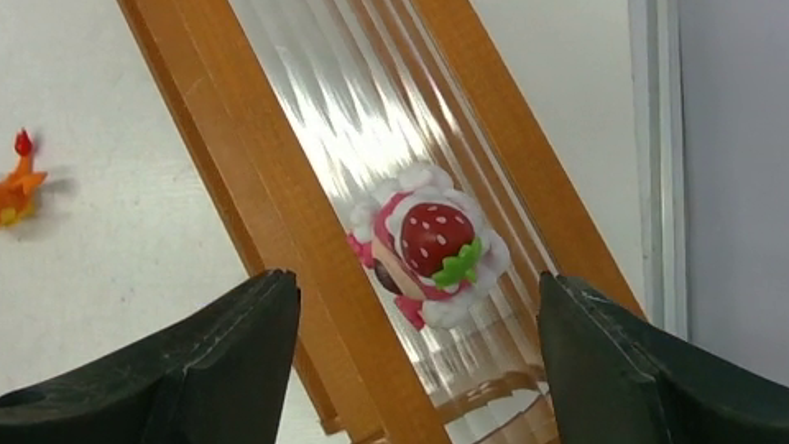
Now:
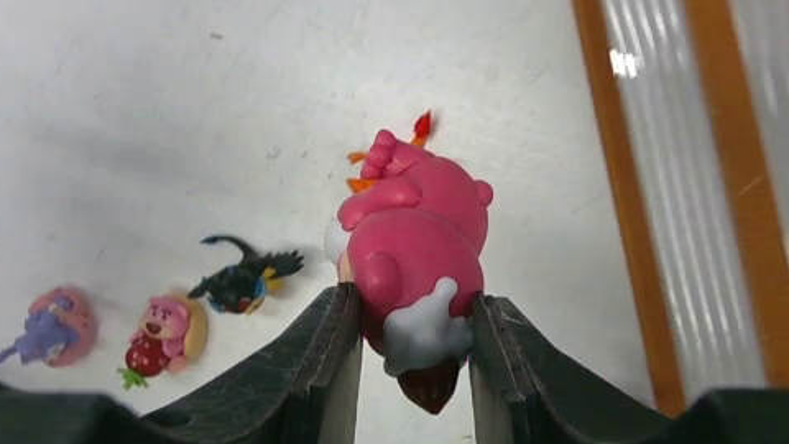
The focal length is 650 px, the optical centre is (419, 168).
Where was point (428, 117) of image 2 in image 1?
[25, 135]
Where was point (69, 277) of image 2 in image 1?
out of view
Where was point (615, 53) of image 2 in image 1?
hidden
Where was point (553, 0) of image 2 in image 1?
[116, 15]
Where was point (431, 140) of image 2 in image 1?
[37, 157]
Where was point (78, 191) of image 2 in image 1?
out of view
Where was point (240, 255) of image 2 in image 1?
out of view
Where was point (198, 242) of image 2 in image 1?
out of view
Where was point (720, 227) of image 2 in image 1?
hidden
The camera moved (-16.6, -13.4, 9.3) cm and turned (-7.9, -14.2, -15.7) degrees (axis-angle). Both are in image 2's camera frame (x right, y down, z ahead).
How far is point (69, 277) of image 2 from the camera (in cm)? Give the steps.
In image 1: out of view, so can't triangulate
Estimated depth ≈ 56.5 cm
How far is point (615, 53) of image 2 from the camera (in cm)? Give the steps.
In image 1: hidden, so can't triangulate
Estimated depth ≈ 46.7 cm
